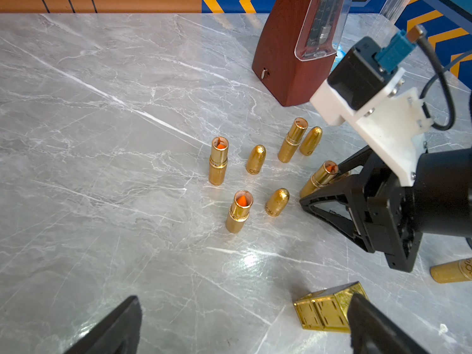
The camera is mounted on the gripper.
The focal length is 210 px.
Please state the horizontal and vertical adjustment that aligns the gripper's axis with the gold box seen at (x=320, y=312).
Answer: Right 0.056 m and down 0.065 m
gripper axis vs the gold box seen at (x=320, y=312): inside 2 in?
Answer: Nope
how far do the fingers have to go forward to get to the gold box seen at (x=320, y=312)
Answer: 0.041 m
